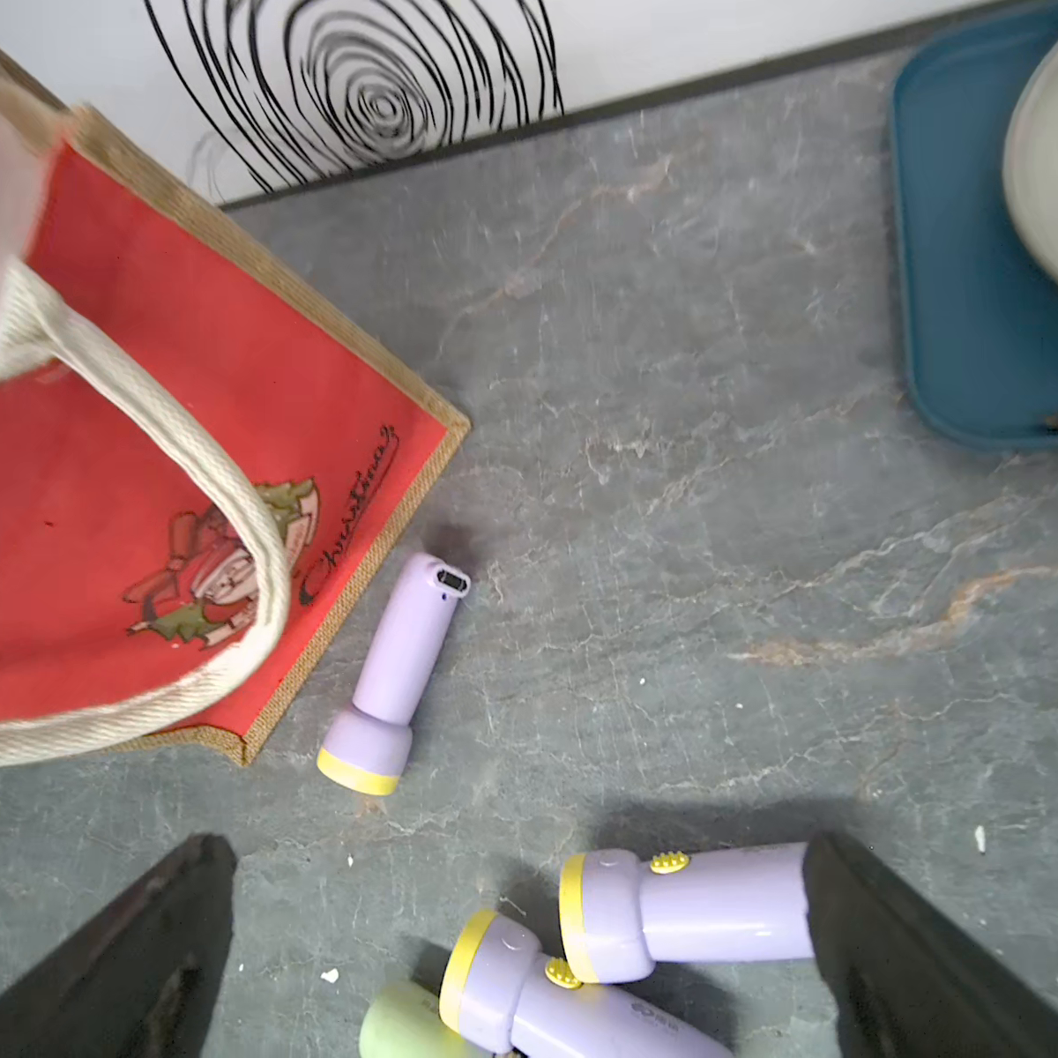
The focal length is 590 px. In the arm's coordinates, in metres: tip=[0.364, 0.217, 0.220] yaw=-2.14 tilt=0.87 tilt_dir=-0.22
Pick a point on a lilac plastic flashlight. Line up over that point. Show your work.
Lilac plastic flashlight: pixel (512, 997)
Where the gripper would land: (695, 792)
Offset right in the picture: about -0.077 m
Offset up in the picture: about -0.076 m
Picture right, in the arm's axes = (cos(yaw), sin(yaw)) = (cos(-2.14), sin(-2.14)) = (-0.539, -0.842)
Picture up, in the arm's axes = (-sin(yaw), cos(yaw)) = (0.842, -0.539)
Move = offset right * picture right + offset up * picture up = -0.077 * (-0.539, -0.842) + (-0.076) * (0.842, -0.539) = (-0.022, 0.106) m
Goal = tip + move = (0.364, 0.217) + (-0.022, 0.106) = (0.342, 0.323) m
Length of the move = sqrt((-0.022)^2 + 0.106^2) = 0.108 m
Already lined up (within 0.02 m)? 0.108 >= 0.02, so no
